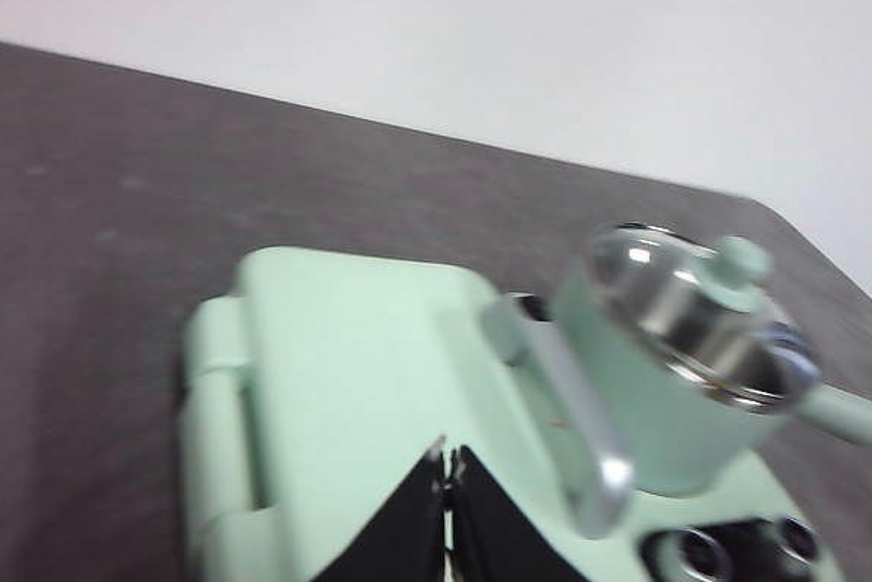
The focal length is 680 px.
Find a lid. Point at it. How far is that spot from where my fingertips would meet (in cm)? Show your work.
Where the fingertips would meet: at (453, 469), depth ≈ 12.3 cm
Lid: at (693, 303), depth ≈ 40.4 cm
Ahead = object depth - fingertip depth = 40.4 - 12.3 = 28.1 cm
Right of the fingertips ≈ 14.3 cm
Down from the fingertips ≈ -3.0 cm
Distance = √(ahead² + right² + down²) = √(28.1² + 14.3² + (-3.0)²) = 31.7 cm
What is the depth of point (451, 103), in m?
0.80
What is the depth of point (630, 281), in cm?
43.9
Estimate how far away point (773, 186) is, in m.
1.08
